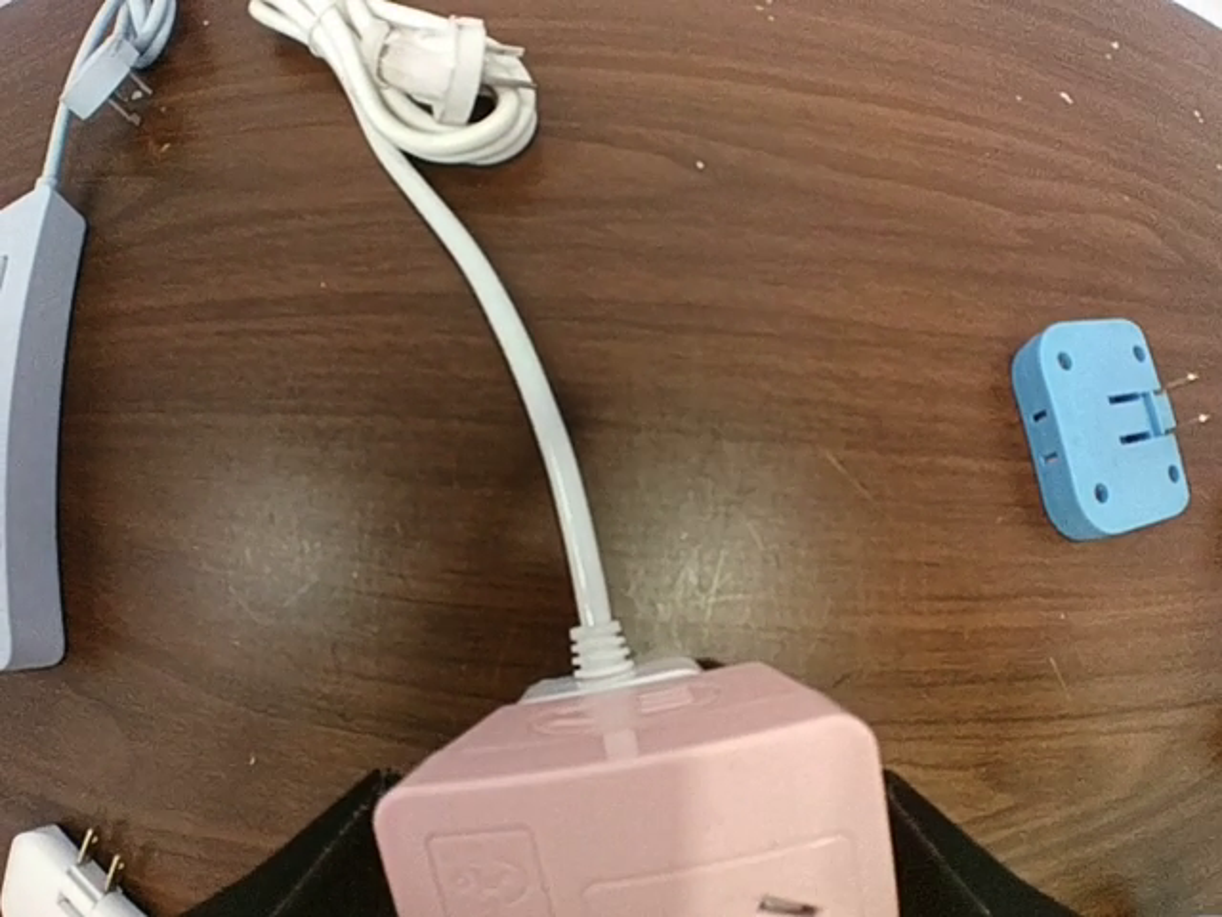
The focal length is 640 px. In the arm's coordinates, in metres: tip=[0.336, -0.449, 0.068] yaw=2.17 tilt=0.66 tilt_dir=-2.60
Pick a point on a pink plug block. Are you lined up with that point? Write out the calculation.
Pink plug block: pixel (715, 793)
Spot straight below the gripper: (634, 810)
Offset right in the image ≈ 0.008 m
Offset up in the image ≈ 0.012 m
Image right, in the arm's axes = (cos(yaw), sin(yaw)) = (cos(2.17), sin(2.17)) = (-0.564, 0.826)
Image up, in the arm's axes = (-sin(yaw), cos(yaw)) = (-0.826, -0.564)
Move = offset right × image right + offset up × image up = 0.008 × (-0.564, 0.826) + 0.012 × (-0.826, -0.564) = (-0.014, 0.000) m
Goal = tip + move = (0.336, -0.449) + (-0.014, 0.000) = (0.322, -0.449) m
Distance to move = √((-0.014)² + 0.000²) = 0.014 m
Lined up (within 0.02 m)? 0.014 < 0.02, so yes
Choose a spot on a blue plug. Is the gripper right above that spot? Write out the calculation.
Blue plug: pixel (1089, 390)
Spot straight below the gripper: (634, 810)
Offset right in the image ≈ 0.136 m
Offset up in the image ≈ 0.091 m
Image right, in the arm's axes = (cos(yaw), sin(yaw)) = (cos(2.17), sin(2.17)) = (-0.564, 0.826)
Image up, in the arm's axes = (-sin(yaw), cos(yaw)) = (-0.826, -0.564)
Move = offset right × image right + offset up × image up = 0.136 × (-0.564, 0.826) + 0.091 × (-0.826, -0.564) = (-0.152, 0.061) m
Goal = tip + move = (0.336, -0.449) + (-0.152, 0.061) = (0.184, -0.388) m
Distance to move = √((-0.152)² + 0.061²) = 0.164 m
Lined up (within 0.02 m)? 0.164 ≥ 0.02, so no
